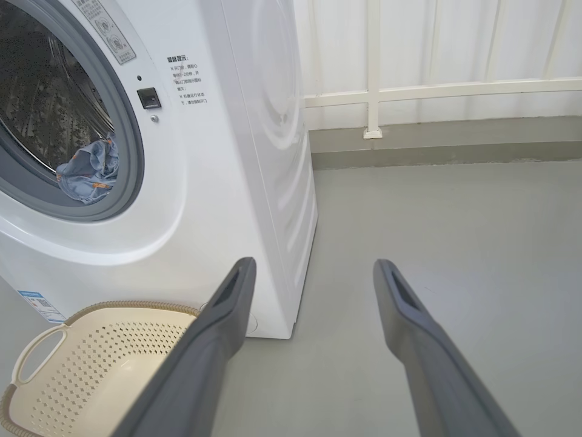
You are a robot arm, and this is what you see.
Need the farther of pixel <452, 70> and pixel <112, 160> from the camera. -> pixel <452, 70>
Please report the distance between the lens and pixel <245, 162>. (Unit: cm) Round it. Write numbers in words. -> thirty-five centimetres
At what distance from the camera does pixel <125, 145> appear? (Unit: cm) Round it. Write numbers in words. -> thirty-seven centimetres
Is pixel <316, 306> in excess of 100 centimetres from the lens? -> no
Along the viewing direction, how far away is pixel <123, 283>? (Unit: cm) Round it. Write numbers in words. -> fifty-two centimetres
